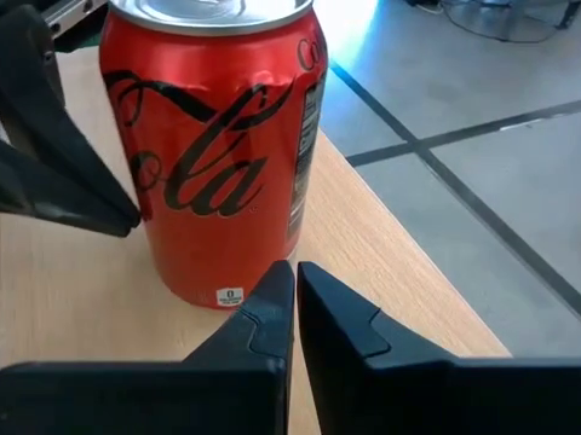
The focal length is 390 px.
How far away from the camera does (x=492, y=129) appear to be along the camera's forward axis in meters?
1.975

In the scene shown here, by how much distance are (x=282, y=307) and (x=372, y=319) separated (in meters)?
0.017

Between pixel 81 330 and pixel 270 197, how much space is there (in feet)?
0.339

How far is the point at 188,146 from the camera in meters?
0.110

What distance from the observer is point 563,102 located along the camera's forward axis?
2180 mm

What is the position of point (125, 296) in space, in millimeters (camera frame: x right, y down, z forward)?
(-75, 36, 174)

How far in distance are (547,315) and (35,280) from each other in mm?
1513

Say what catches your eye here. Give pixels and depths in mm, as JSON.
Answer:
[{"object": "can", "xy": [213, 144], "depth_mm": 110}]

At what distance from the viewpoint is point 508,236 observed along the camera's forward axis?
1.530 m

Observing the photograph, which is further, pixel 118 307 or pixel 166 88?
pixel 118 307

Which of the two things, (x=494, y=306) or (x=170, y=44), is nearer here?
(x=170, y=44)

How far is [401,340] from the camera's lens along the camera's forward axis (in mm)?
65

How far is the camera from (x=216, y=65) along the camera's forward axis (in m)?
0.100

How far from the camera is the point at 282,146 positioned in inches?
4.75

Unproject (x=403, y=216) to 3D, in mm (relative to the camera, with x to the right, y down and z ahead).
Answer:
(435, -4, 1554)

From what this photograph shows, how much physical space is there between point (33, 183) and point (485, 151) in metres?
2.011

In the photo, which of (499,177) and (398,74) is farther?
(398,74)

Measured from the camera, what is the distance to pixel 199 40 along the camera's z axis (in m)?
0.100
